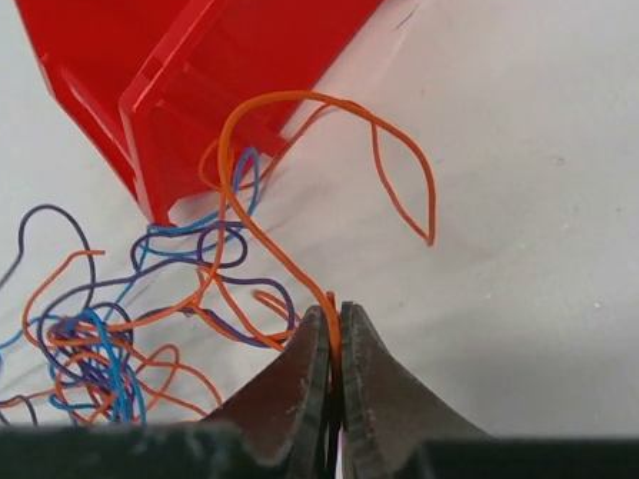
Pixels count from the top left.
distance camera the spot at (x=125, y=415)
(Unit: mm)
274 millimetres
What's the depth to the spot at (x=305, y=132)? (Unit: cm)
27.2 centimetres
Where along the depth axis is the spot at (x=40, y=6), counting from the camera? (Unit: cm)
28.0 centimetres
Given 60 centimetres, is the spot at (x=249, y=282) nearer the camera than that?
yes
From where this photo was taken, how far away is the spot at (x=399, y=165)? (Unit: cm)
24.4 centimetres
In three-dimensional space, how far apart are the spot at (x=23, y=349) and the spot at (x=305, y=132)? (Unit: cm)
19.3 centimetres
